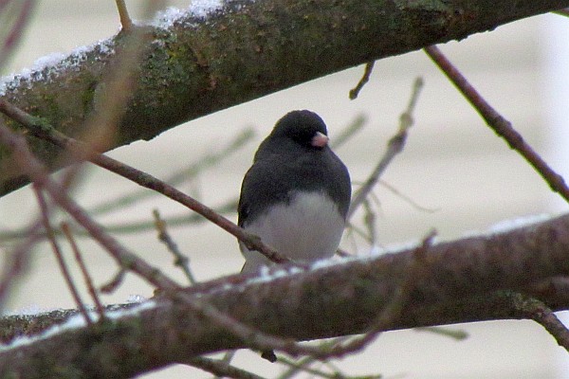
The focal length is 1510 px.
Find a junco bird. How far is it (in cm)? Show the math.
Pixel: (295, 192)
Edge pixels: (285, 255), (306, 111)
Apparent size = sqrt((306 - 285)**2 + (255 - 111)**2) = 146 px
Actual size ~ 9.0 cm
Depth = focal length * actual size / apparent size = 1510 * 9.0 / 146 = 93.1 cm
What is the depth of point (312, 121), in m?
0.980
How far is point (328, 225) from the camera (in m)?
0.914
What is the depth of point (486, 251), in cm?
50.0
